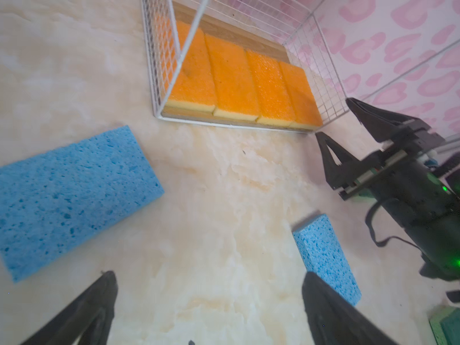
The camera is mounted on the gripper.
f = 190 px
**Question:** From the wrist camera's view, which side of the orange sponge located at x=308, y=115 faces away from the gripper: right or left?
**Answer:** Right.

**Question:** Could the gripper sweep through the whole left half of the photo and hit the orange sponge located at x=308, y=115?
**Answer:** No.

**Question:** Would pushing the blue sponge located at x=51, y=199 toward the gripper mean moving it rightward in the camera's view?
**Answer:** Yes.

